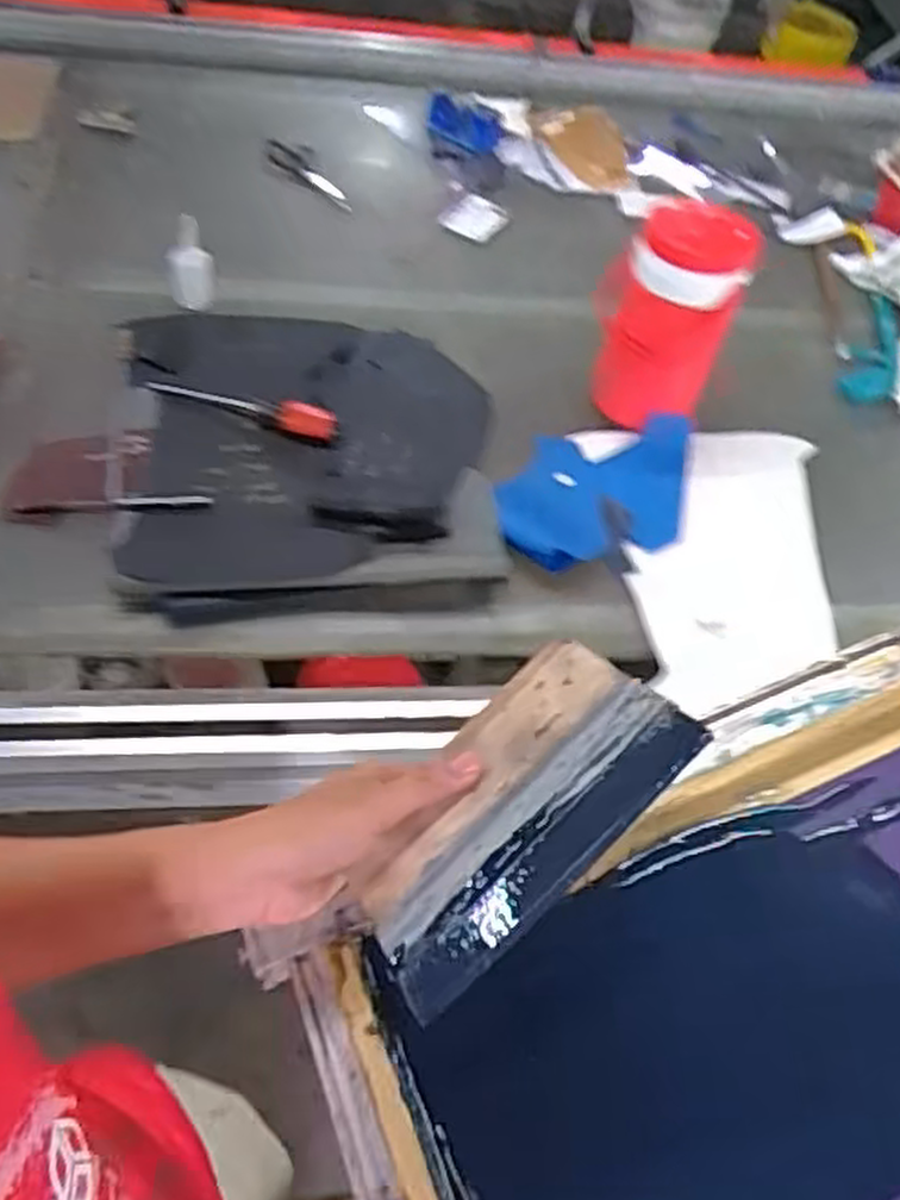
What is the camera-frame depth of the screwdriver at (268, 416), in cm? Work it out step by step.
Opposite edges: (147, 381), (332, 443)
True size across the line of sight ≈ 23.0 cm
Apparent size = √((332 − 147)² + (443 − 381)²) = 195 px
Focal length ≈ 940 px
Distance = focal length × true size / apparent size = 940 × 23.0 / 195 = 110.9 cm
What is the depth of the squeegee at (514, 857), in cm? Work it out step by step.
Opposite edges: (657, 692), (387, 972)
True size across the line of sight ≈ 19.7 cm
Apparent size = √((657 − 387)² + (972 − 692)²) = 389 px
Distance = focal length × true size / apparent size = 940 × 19.7 / 389 = 47.6 cm
